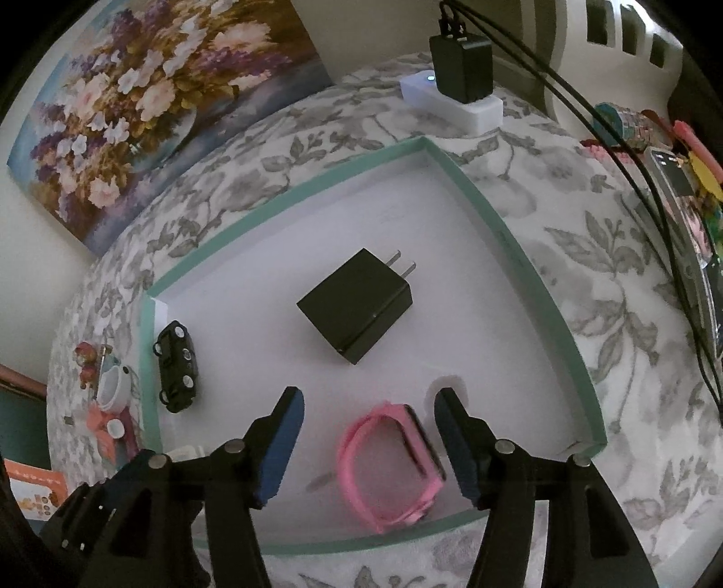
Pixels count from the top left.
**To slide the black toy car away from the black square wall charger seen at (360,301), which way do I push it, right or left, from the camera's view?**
left

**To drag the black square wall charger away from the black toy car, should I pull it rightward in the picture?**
yes

